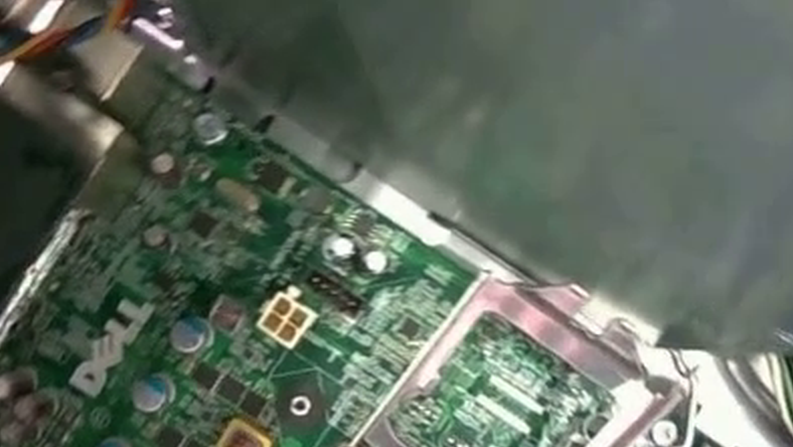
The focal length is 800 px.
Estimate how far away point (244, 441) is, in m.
0.188
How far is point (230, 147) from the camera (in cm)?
19.6
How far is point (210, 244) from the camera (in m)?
0.195
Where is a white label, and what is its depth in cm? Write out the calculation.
Pixel: (127, 323)
Endpoints: (81, 390), (136, 306)
Size in pixels = √((136 − 81)² + (390 − 306)²) = 100 px
Physical size ≈ 2.5 cm
Depth = focal length × physical size ÷ size in pixels = 800 × 2.5 ÷ 100 = 20.0 cm
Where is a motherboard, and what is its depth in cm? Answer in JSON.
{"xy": [252, 419], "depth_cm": 19.4}
